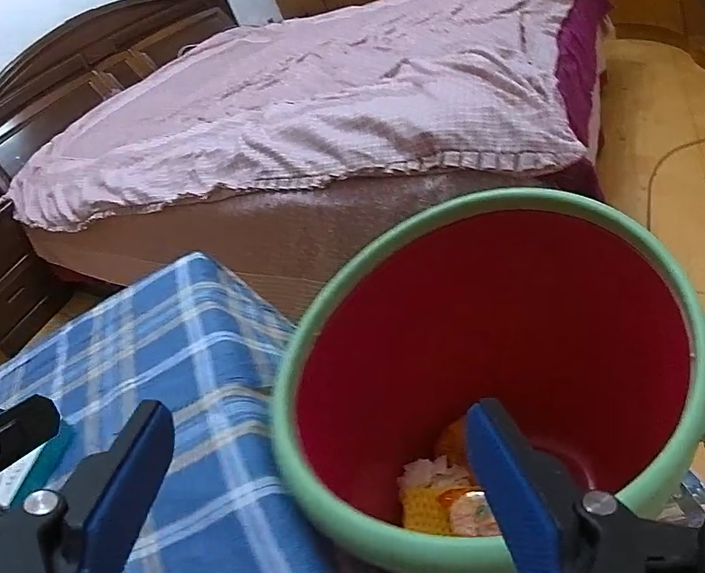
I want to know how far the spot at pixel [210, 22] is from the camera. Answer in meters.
Approx. 2.600 m.

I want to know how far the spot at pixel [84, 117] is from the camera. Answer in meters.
Approx. 1.944 m.

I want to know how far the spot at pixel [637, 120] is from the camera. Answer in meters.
Approx. 1.477 m.

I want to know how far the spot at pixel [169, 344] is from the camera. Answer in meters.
Approx. 0.372 m.

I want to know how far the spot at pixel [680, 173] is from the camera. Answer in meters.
Approx. 1.184 m.

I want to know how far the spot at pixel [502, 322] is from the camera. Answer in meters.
Approx. 0.361 m.

